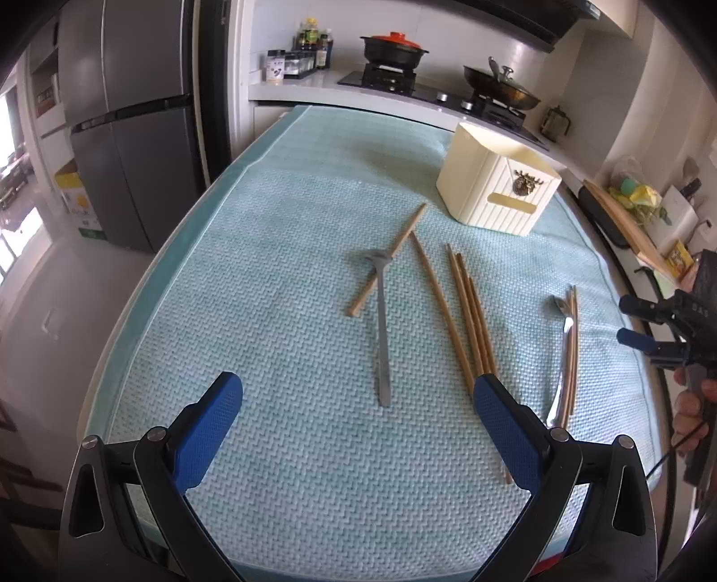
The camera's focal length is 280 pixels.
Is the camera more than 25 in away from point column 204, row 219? nope
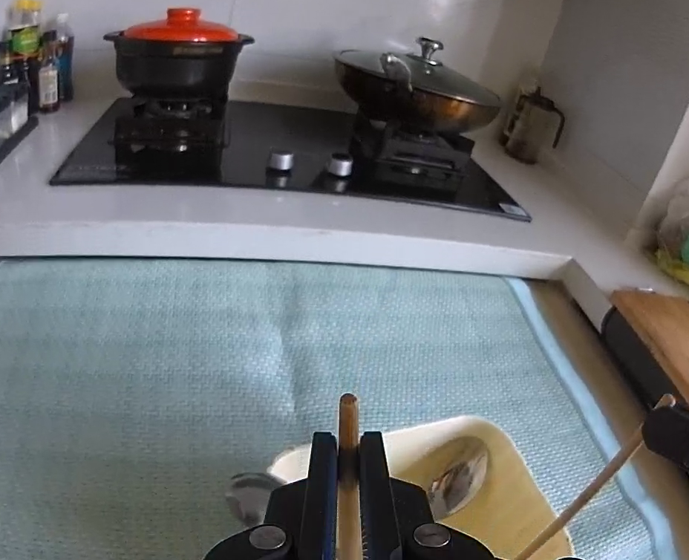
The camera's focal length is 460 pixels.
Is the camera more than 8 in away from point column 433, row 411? yep
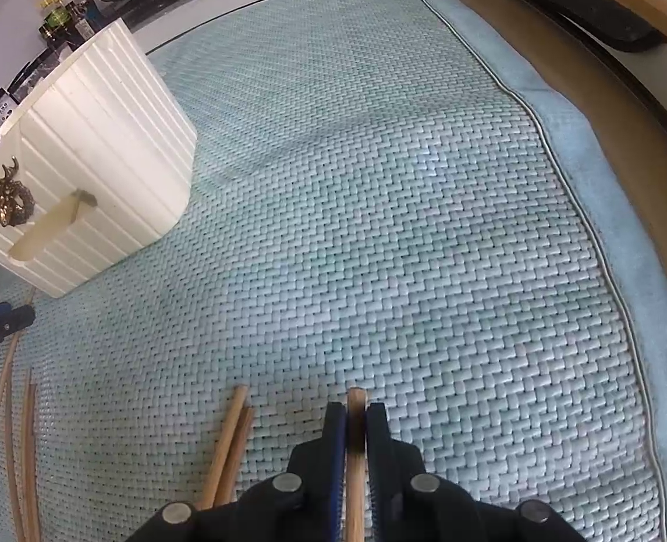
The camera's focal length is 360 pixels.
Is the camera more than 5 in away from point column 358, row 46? yep
